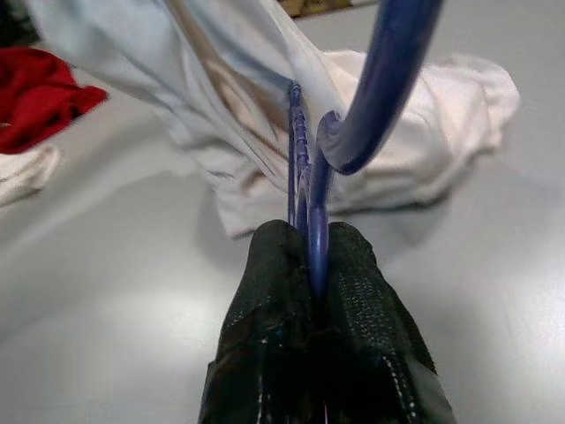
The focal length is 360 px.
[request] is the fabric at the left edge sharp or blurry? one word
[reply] Blurry
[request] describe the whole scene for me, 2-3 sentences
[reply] Two dark textured gripper fingers come up from the bottom of the frame and pinch a shiny blue-purple hanger. Behind it, white and light-colored fabric is bunched up on a smooth pale gray surface. Some red and white cloth sits off to the left.
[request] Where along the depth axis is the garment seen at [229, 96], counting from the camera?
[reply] 0.205 m
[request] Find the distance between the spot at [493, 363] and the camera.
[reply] 0.166 m
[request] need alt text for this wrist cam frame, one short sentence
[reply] Black gripper fingers hold a blue-purple hanger above a pale surface with crumpled cloth on it.
